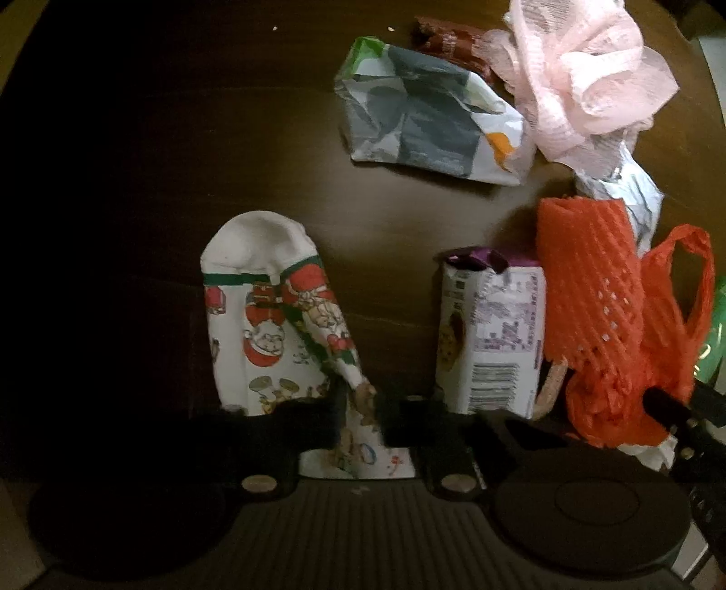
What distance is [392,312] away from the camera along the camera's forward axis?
0.607ft

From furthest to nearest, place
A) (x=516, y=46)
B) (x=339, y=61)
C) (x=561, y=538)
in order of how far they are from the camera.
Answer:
(x=339, y=61) → (x=516, y=46) → (x=561, y=538)

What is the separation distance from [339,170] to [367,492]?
160 millimetres

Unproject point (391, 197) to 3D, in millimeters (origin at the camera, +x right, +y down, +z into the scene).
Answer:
(17, -58, 177)

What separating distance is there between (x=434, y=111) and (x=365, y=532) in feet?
0.560

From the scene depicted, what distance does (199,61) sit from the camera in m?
0.162

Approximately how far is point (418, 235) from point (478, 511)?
0.150 metres

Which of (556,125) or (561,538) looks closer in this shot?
(561,538)

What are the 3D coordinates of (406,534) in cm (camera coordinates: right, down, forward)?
(0.8, 4.0, 4.8)

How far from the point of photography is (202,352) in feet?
0.618

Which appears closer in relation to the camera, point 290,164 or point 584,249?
point 584,249

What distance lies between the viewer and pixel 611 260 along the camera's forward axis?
11.9cm

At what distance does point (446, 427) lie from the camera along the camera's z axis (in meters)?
0.084

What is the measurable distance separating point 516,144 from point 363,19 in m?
0.129

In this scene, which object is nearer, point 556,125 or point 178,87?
point 556,125

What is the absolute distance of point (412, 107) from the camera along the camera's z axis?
0.479ft

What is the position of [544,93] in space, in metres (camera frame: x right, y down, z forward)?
(0.093, -0.105, 0.125)

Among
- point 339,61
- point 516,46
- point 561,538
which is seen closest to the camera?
point 561,538

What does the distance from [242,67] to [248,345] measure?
17.0 cm

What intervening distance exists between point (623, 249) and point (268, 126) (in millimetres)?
196

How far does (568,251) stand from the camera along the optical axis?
5.43 inches

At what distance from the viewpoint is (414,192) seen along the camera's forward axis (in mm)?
177

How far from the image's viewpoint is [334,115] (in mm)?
170
